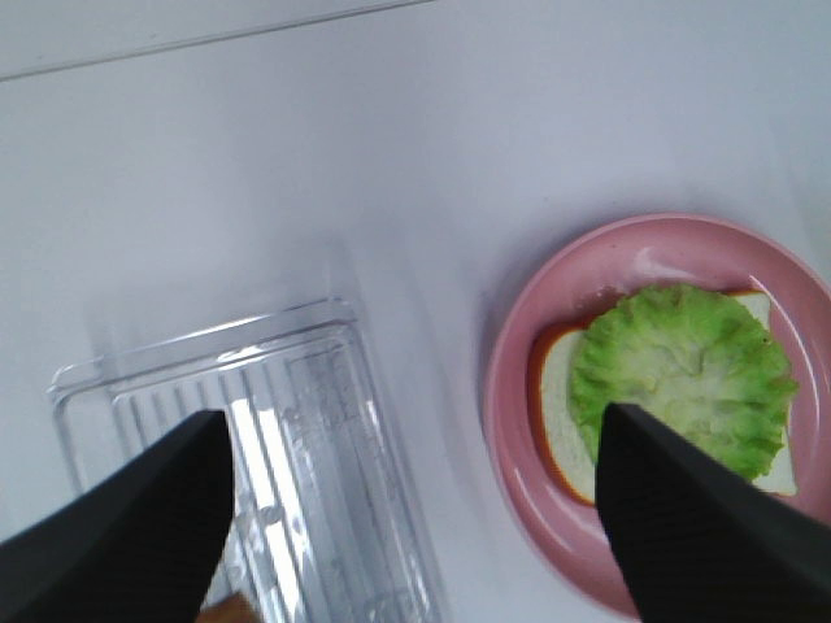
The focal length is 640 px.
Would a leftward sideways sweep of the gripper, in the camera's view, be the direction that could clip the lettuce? No.
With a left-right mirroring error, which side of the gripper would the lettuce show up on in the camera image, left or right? Left.
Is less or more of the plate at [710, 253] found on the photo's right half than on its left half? More.
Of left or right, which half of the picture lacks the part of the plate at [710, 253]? Left.
